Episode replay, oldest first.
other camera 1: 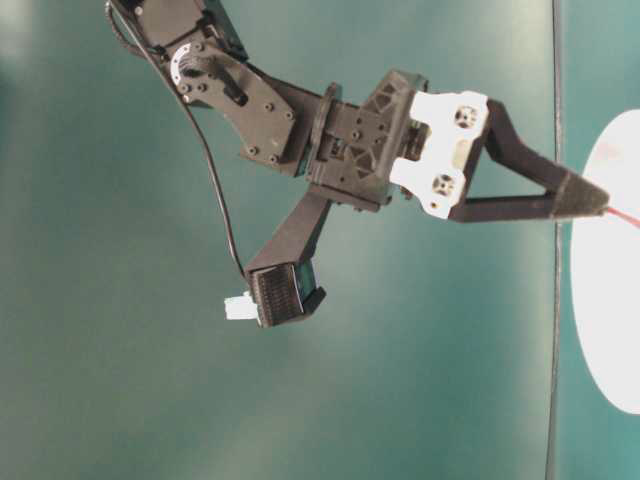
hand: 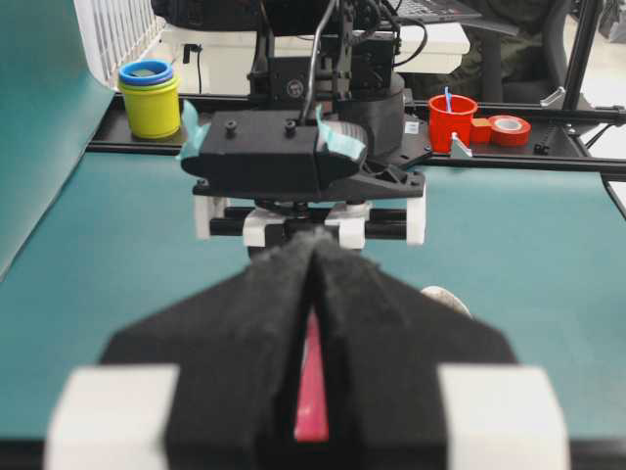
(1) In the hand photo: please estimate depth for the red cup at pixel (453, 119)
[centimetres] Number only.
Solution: 80.0
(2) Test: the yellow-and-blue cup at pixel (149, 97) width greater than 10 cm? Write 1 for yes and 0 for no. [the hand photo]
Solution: 0
